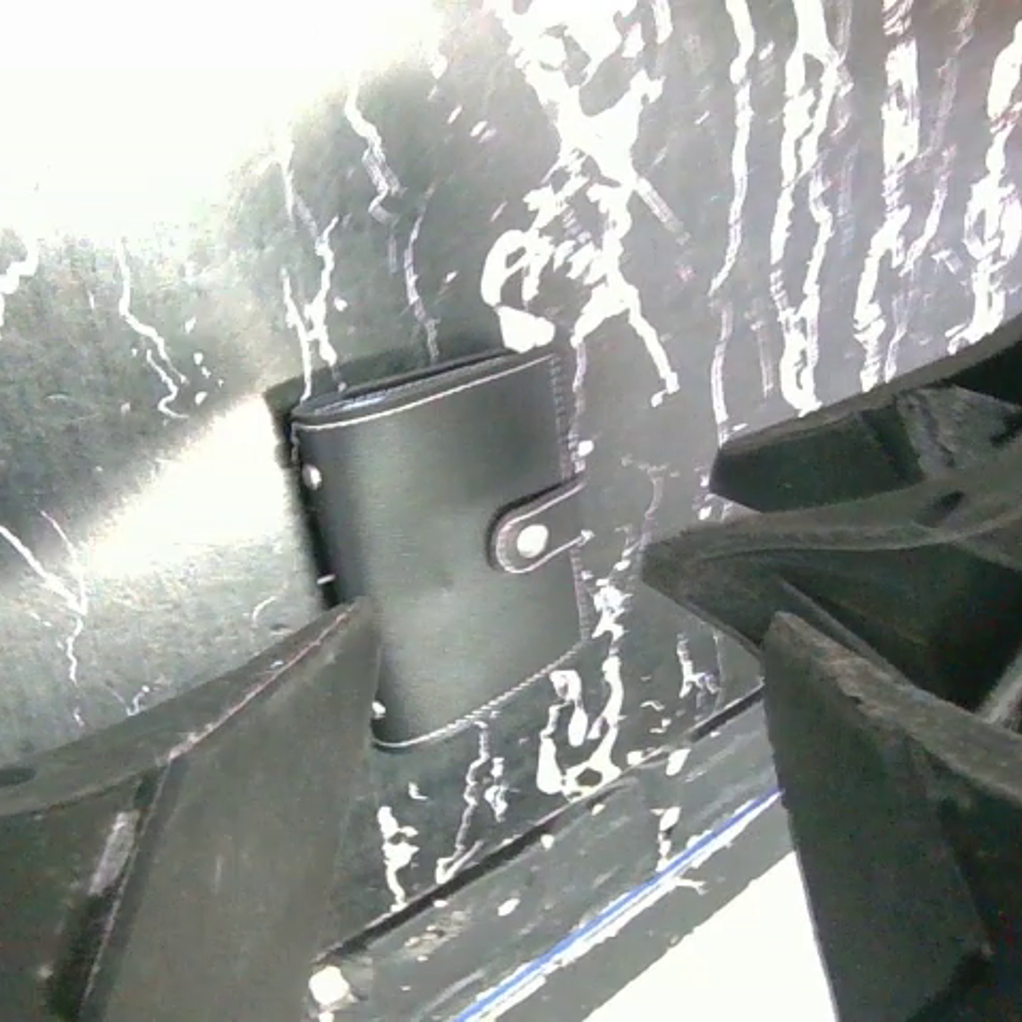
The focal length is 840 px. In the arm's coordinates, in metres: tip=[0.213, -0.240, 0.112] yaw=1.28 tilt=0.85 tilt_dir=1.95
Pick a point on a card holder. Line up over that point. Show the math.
Card holder: pixel (441, 480)
Going straight down, the gripper lands at: (346, 497)
Offset right in the picture ≈ 0.026 m
Offset up in the picture ≈ 0.000 m
Picture right, in the arm's axes = (cos(yaw), sin(yaw)) = (cos(1.28), sin(1.28)) = (0.287, 0.958)
Picture up, in the arm's axes = (-sin(yaw), cos(yaw)) = (-0.958, 0.287)
Move = offset right · picture right + offset up · picture up = 0.026 · (0.287, 0.958) + 0.000 · (-0.958, 0.287) = (0.007, 0.025) m
New position = tip + move = (0.213, -0.240) + (0.007, 0.025) = (0.220, -0.215) m
Distance to move = √(0.007² + 0.025²) = 0.026 m
Lined up already (within 0.02 m)? 0.026 ≥ 0.02, so no
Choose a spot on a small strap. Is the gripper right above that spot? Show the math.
Small strap: pixel (539, 526)
Going straight down, the gripper lands at: (346, 497)
Offset right in the picture ≈ 0.054 m
Offset up in the picture ≈ -0.020 m
Picture right, in the arm's axes = (cos(yaw), sin(yaw)) = (cos(1.28), sin(1.28)) = (0.287, 0.958)
Picture up, in the arm's axes = (-sin(yaw), cos(yaw)) = (-0.958, 0.287)
Move = offset right · picture right + offset up · picture up = 0.054 · (0.287, 0.958) + (-0.020) · (-0.958, 0.287) = (0.035, 0.046) m
New position = tip + move = (0.213, -0.240) + (0.035, 0.046) = (0.248, -0.194) m
Distance to move = √(0.035² + 0.046²) = 0.058 m
Lined up (within 0.02 m)? 0.058 ≥ 0.02, so no
